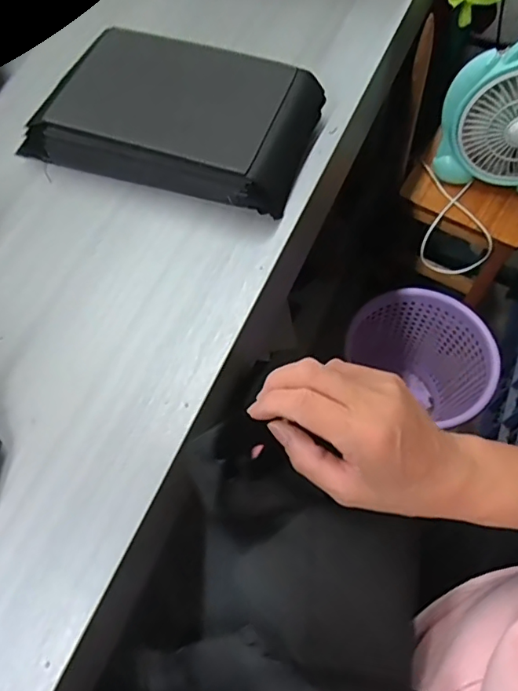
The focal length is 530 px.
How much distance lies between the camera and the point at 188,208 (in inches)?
21.11

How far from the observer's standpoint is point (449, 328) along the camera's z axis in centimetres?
103.9

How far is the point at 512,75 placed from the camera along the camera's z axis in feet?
2.51

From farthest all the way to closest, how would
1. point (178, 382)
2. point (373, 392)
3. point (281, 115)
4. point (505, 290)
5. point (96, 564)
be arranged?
point (505, 290)
point (281, 115)
point (178, 382)
point (96, 564)
point (373, 392)

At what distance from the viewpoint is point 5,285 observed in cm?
51.0

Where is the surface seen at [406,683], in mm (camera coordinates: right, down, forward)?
(84, 191, 298)

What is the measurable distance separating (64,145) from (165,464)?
342mm

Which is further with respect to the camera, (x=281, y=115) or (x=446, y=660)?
(x=281, y=115)

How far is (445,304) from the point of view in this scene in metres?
1.00

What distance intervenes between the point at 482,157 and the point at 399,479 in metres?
0.74

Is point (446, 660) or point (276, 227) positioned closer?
point (446, 660)

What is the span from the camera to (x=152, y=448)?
1.437ft

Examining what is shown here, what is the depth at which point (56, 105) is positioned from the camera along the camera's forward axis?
52.8 centimetres

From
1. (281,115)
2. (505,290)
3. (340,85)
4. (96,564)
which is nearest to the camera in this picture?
(96,564)

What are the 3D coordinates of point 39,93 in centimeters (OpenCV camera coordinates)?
(-25.0, -28.7, 60.1)

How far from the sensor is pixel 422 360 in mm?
1150

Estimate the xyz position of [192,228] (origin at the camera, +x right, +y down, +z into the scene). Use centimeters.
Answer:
(-6.6, -11.6, 52.6)

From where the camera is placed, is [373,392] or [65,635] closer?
[373,392]

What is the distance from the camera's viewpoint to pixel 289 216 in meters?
0.53

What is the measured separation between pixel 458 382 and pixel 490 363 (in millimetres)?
173

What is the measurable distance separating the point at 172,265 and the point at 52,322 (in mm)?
124

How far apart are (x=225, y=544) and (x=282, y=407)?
9.0cm

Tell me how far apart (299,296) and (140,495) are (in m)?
0.74
